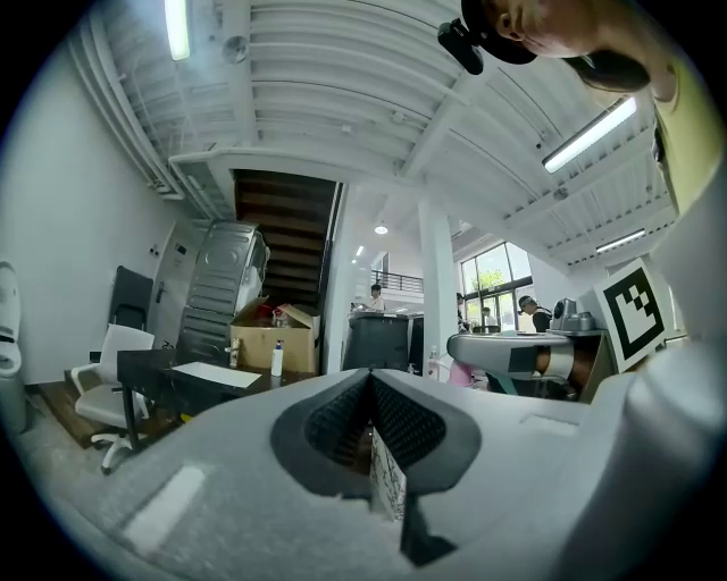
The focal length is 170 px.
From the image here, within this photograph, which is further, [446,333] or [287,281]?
[287,281]

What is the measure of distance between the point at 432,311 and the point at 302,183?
77.84 inches

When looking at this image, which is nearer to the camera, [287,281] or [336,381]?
[336,381]

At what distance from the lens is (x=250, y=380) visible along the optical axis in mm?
691

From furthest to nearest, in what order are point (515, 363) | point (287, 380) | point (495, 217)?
1. point (495, 217)
2. point (287, 380)
3. point (515, 363)

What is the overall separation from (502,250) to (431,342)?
5.309m

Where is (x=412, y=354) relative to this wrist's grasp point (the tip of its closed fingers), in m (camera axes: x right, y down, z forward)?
(0.493, 0.664, 1.631)

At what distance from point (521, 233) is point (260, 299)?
3864mm

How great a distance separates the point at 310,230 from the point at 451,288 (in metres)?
1.825

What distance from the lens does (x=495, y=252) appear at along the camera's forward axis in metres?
4.902

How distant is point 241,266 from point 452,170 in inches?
93.74

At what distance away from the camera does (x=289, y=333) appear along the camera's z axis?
3.290 feet

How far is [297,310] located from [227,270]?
69.0 cm

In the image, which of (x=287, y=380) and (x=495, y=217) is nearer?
(x=287, y=380)

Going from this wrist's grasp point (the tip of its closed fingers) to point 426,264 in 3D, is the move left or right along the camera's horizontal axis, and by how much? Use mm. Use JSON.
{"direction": "right", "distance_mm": 593}

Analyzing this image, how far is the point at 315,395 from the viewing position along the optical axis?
7.4 cm

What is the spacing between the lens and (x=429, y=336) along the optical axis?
1.445 m

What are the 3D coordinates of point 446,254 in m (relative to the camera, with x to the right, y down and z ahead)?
(0.775, -0.321, 1.547)

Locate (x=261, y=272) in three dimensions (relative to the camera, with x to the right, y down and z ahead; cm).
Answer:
(-110.4, -16.0, 165.2)

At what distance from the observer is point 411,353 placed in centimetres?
175.0

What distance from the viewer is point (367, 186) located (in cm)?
170.9

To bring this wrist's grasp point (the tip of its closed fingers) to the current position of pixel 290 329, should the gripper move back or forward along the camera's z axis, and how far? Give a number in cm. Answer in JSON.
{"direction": "forward", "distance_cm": 89.9}

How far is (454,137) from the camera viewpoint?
1199mm

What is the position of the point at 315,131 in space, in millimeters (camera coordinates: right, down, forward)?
(-492, -1520, 1277)

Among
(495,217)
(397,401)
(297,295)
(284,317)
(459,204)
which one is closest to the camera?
(397,401)

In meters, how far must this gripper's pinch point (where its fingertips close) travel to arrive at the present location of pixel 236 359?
1.195

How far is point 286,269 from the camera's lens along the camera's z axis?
2.557 m
